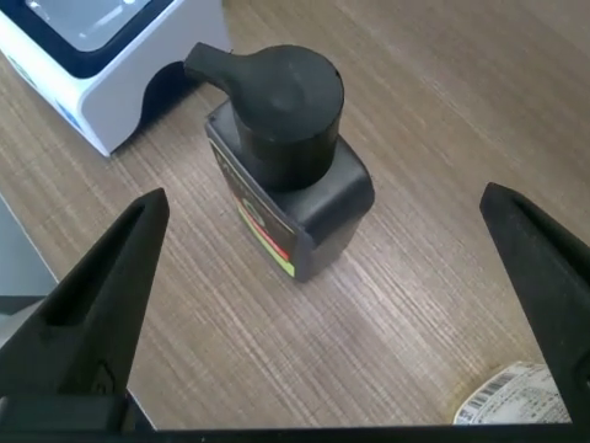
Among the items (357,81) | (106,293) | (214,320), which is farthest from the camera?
(357,81)

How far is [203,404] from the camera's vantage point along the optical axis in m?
0.207

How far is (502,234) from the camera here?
0.110 m

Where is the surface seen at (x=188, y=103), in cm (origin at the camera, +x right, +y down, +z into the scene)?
(-6.9, -7.6, 25.8)

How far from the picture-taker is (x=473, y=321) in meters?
0.220

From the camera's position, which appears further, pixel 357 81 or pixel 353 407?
pixel 357 81

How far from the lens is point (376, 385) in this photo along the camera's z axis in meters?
0.210

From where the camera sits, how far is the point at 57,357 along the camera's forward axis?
6.8 centimetres

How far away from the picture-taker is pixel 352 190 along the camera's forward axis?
135 millimetres

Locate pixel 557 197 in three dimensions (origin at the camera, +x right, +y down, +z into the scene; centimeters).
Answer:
(15.9, -1.5, 24.3)

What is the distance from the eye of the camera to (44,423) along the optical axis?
2.26 inches

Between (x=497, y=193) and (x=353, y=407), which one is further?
(x=353, y=407)

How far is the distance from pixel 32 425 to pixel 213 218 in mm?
182

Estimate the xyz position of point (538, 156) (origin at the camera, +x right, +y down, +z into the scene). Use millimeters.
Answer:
(153, -41, 251)

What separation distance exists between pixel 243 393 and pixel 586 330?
6.64 inches

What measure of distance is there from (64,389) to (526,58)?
1.051ft

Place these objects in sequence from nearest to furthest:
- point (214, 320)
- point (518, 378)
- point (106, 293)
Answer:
point (106, 293) < point (518, 378) < point (214, 320)

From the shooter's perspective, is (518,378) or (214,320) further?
(214,320)

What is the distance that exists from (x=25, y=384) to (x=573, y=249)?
0.110 m

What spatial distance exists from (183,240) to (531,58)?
26.2cm

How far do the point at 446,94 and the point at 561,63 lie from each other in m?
0.087

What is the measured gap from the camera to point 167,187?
0.241m

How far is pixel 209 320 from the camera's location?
0.219m
